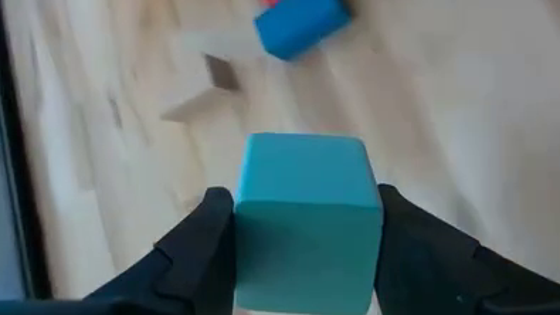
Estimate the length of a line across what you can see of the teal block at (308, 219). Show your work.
Actual span ≈ 4.1 cm
Edges: (308, 134), (308, 314)
Apparent span = 314 − 134 = 180 px
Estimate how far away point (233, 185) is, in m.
0.36
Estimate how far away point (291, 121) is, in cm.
34.2
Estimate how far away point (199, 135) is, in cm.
38.6
